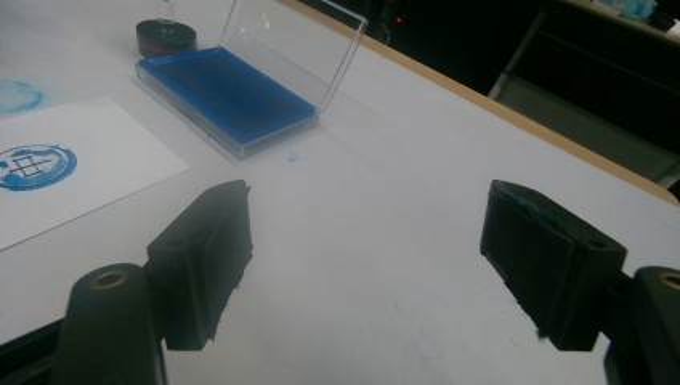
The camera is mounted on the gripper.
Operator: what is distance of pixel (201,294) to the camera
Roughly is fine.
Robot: 7cm
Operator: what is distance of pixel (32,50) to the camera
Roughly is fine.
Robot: 29cm
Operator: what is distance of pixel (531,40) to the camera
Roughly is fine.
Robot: 144cm
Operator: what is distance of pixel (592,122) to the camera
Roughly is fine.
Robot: 146cm
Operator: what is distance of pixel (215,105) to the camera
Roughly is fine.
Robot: 27cm
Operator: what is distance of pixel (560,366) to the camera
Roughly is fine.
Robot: 19cm
